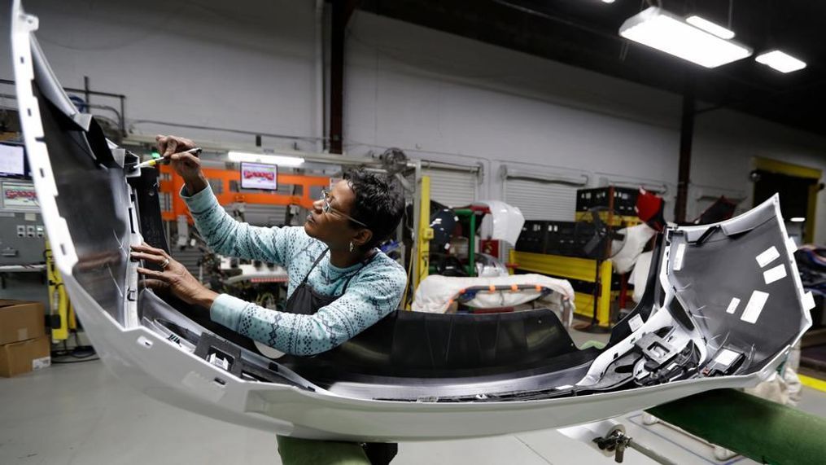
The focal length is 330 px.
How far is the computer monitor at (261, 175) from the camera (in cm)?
350.4
